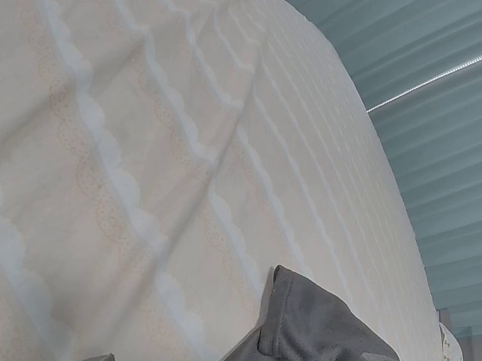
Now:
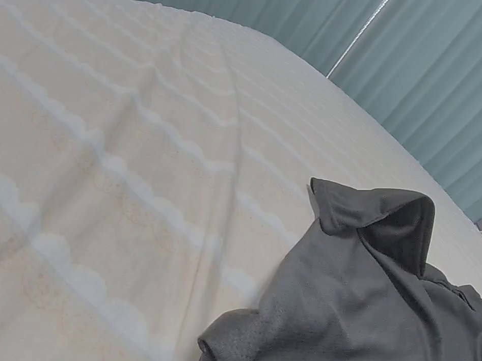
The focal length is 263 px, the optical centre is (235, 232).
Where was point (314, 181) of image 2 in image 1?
[282, 269]
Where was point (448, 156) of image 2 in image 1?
[446, 238]
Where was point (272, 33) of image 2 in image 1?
[336, 41]
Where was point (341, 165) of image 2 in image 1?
[330, 239]
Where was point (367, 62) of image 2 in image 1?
[413, 114]
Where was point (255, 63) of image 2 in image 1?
[296, 69]
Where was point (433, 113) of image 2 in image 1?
[452, 193]
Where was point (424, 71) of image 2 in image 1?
[464, 149]
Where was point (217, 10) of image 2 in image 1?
out of view
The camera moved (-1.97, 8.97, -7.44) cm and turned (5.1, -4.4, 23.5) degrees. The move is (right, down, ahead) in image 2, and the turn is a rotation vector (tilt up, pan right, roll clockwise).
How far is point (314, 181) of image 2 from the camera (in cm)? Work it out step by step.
Match in image 1: (282, 269)
Lens distortion: small
Corrected for the turn = (282, 269) rotated by (-5.1, 4.4, -23.5) degrees = (320, 267)
Disparity in y = 267 - 181 = 86 px
Pixels from centre = 267 - 232 = 35 px
Depth = (focal length × move down - pixels from centre × move ahead) / disparity = (263 × 8.97 - 35 × (-7.44)) / 86 = (2359.11 - (-260.4)) / 86 = 2619.51 / 86 = 30.5 cm
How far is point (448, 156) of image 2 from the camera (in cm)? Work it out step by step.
Match in image 1: (446, 238)
Lens distortion: too large to triangulate
Estimated depth ≈ 124.8 cm
